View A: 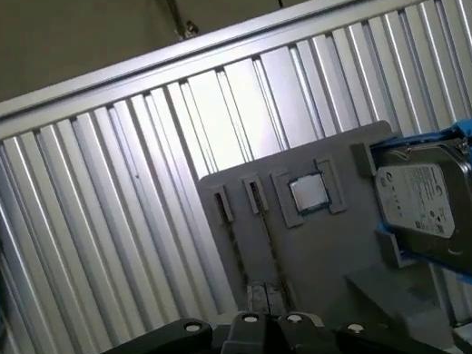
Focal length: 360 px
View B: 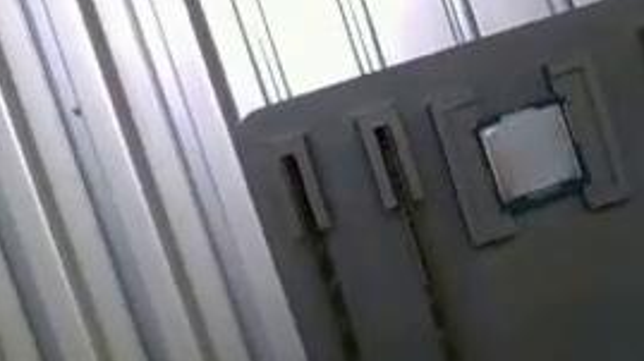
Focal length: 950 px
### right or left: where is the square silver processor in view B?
right

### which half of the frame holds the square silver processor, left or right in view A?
right

